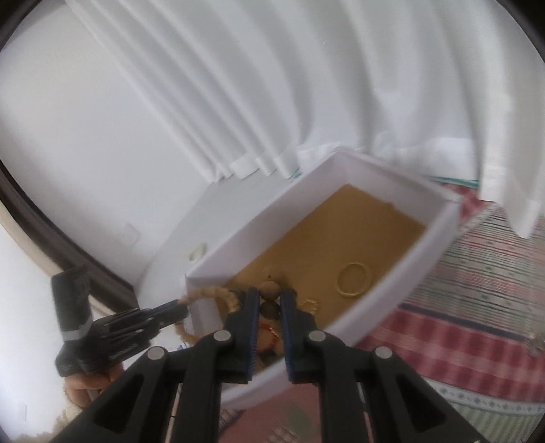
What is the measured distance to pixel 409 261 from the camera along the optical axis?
0.738ft

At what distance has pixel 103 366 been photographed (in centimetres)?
12.1

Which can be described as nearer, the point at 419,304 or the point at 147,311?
the point at 147,311

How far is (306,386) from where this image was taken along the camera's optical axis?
0.264 metres

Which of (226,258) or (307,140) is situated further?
(307,140)

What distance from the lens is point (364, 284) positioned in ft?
1.089

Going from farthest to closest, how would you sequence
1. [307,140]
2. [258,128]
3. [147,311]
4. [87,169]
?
[87,169]
[258,128]
[307,140]
[147,311]

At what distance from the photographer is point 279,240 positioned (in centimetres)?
51.2

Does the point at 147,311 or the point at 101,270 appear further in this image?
the point at 101,270

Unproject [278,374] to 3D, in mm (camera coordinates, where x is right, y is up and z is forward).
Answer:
(9, -186, 216)

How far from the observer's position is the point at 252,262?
511mm

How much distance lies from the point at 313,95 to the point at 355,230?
316 millimetres

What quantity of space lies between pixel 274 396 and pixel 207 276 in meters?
0.306

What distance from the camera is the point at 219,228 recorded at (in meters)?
0.728

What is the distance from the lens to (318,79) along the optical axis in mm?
377

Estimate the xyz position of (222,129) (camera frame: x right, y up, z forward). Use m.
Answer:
(-0.180, 0.339, 0.729)

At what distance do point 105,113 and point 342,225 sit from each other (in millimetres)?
1015

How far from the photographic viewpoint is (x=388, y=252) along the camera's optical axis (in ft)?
1.134

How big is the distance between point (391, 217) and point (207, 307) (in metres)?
0.437

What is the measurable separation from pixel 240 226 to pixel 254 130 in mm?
316

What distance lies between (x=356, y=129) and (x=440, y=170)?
209 millimetres

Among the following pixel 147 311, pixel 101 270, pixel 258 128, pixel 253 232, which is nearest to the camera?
pixel 147 311

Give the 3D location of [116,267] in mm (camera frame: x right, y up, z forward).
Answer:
(-720, -202, 794)
